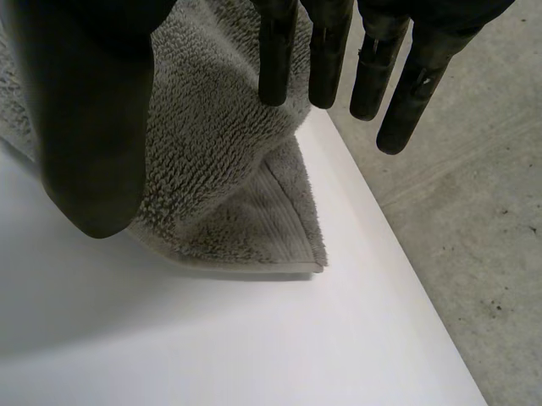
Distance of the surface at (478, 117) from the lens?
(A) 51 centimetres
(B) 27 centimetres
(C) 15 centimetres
(A)
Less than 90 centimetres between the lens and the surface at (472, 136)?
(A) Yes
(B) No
(A)
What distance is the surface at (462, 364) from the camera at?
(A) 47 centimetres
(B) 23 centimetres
(A)
